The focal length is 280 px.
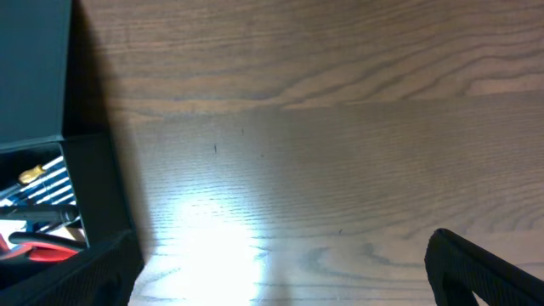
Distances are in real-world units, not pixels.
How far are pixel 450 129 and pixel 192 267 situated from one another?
36.9cm

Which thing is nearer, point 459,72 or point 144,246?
point 144,246

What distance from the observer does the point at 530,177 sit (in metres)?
0.349

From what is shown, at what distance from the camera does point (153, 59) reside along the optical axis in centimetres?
31.6

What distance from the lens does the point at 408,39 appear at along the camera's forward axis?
0.318 meters

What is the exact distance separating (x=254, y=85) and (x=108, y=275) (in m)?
0.280

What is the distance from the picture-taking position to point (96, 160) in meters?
0.304

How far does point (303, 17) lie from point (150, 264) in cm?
30.3

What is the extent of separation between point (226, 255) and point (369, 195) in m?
0.199

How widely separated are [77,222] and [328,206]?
30.4 cm

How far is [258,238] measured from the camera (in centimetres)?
35.4

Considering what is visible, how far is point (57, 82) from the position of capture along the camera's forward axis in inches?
11.06

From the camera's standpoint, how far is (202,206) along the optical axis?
0.345 m

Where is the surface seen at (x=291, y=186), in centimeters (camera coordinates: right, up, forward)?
(2.8, -4.3, 34.4)

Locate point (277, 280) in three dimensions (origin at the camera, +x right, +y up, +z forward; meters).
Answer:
(0.011, -0.171, 0.364)

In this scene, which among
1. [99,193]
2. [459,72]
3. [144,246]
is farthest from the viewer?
[459,72]

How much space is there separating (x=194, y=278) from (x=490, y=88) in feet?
1.441

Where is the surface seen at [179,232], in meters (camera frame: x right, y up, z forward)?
(-0.114, -0.103, 0.350)

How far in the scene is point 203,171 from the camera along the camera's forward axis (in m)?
0.338

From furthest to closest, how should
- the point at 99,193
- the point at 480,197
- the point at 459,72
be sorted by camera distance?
the point at 480,197 → the point at 459,72 → the point at 99,193

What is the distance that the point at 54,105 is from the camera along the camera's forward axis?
27.3 centimetres

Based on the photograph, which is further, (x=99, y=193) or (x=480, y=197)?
(x=480, y=197)

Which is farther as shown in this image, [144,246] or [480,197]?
[480,197]
